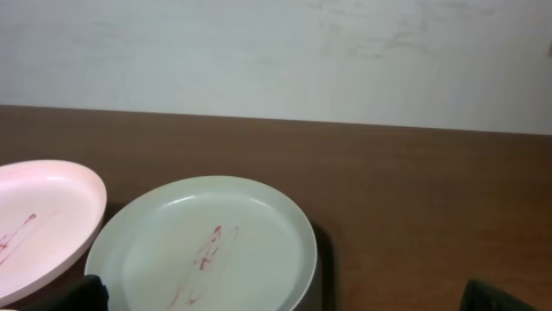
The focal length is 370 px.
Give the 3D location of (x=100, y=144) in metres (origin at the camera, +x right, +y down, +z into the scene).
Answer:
(-0.257, -0.016, 0.544)

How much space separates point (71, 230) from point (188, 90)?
0.339 metres

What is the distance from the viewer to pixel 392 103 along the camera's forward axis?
610mm

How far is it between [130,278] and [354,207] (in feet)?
0.790

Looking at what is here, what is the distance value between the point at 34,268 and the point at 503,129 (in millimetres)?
667

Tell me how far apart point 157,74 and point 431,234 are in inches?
19.22

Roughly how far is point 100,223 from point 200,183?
0.331 feet

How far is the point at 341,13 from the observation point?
1.823 ft

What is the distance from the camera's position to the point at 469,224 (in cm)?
39.1

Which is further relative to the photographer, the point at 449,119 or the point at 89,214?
the point at 449,119

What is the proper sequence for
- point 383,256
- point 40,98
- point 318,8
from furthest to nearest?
point 40,98 → point 318,8 → point 383,256

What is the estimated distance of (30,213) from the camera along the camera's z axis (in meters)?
0.371

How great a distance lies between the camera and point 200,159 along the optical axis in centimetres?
51.1

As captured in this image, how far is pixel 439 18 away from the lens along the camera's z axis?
54.4 cm

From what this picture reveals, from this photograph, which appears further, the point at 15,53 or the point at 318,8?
the point at 15,53

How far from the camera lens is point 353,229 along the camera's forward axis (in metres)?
0.383

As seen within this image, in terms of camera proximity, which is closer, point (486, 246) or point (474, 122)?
point (486, 246)

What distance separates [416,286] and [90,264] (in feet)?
0.891

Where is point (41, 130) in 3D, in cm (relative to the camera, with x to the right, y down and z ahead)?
(-36.8, -3.9, 58.5)

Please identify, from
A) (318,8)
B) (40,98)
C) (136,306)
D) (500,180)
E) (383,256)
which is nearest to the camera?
(136,306)

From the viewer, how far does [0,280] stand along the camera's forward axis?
305 mm

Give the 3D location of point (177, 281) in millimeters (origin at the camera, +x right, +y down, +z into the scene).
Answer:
(-80, 104, 304)

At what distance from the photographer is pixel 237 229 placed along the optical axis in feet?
1.158
